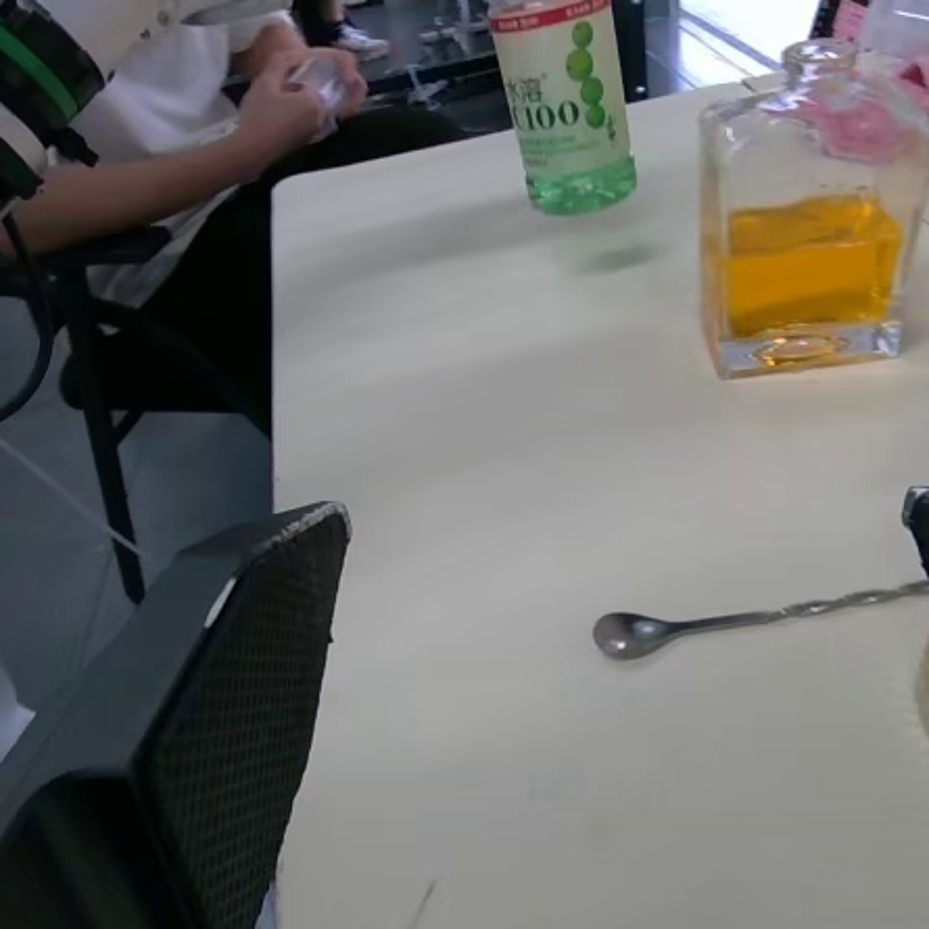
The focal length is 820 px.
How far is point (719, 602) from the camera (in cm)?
30.6
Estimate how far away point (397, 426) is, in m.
0.399
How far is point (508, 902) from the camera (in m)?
0.236
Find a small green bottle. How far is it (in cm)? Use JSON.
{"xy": [554, 28], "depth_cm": 40.6}
